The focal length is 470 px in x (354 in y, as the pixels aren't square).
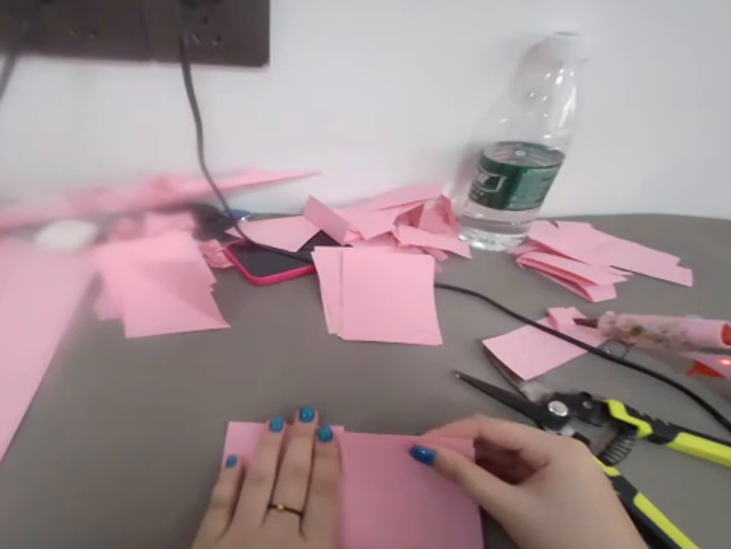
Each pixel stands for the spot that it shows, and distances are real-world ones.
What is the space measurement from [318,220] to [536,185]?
0.614 ft

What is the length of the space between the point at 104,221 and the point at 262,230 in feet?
0.476

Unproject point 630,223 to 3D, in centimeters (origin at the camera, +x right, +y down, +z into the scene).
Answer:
(26.3, -6.9, 51.7)

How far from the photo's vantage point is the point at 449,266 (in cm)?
42.7

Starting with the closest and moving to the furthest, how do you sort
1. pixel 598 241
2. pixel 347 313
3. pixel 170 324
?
pixel 170 324 < pixel 347 313 < pixel 598 241

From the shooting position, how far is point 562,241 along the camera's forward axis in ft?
1.528

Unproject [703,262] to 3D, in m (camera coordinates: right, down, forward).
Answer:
(0.301, -0.015, 0.473)

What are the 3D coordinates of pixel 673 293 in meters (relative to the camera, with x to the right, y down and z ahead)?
(0.253, 0.020, 0.433)

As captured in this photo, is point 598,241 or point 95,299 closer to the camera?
point 95,299

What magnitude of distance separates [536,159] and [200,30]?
0.939ft

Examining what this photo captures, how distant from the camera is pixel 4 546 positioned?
22.4cm

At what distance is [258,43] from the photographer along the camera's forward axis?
1.042ft

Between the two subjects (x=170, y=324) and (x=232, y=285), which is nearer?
(x=170, y=324)

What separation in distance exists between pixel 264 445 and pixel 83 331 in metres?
0.169

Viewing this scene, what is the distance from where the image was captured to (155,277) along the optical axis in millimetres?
325

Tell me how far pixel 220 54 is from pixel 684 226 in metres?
0.489

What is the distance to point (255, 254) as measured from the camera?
39.6cm

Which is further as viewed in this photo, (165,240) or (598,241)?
(598,241)

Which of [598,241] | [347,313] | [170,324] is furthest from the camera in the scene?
[598,241]

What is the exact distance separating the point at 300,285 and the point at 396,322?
85 mm

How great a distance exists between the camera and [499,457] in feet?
0.945

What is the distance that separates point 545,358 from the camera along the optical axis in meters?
0.359

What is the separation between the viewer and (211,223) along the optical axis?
1.409 ft
